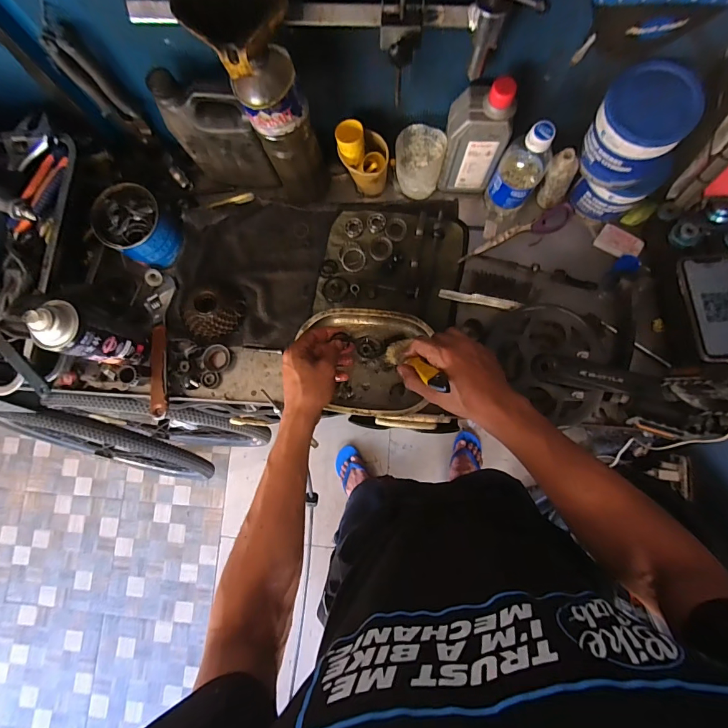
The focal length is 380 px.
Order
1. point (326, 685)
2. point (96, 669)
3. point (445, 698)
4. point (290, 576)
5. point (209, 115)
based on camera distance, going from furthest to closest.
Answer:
point (96, 669)
point (209, 115)
point (290, 576)
point (326, 685)
point (445, 698)

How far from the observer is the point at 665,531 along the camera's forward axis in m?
0.35

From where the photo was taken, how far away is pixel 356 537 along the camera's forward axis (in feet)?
1.74

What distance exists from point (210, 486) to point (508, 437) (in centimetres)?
132.9

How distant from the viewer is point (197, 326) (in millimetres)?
603

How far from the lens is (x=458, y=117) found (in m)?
0.50

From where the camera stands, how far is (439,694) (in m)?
0.20

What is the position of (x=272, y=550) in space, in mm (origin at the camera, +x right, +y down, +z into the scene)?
(-97, 197, 401)

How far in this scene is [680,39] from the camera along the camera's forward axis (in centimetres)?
41.3

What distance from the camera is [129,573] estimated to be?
4.637 ft

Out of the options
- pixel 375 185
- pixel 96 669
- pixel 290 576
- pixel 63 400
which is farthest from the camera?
pixel 96 669

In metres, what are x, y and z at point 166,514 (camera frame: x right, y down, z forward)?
(-0.750, 0.572, 1.444)

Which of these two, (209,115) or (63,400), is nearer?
(209,115)

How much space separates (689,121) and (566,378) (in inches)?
12.79

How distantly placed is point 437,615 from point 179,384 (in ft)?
1.69

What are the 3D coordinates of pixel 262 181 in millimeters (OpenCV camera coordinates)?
(-165, -298, 620)

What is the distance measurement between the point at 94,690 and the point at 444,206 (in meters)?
1.92

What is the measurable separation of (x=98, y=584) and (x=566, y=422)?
171.6 cm

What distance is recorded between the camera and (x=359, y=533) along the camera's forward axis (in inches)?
20.95

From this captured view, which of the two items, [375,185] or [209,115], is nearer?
[209,115]

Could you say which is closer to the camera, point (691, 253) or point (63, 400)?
point (691, 253)

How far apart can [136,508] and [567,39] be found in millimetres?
1769

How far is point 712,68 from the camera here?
43.8 centimetres
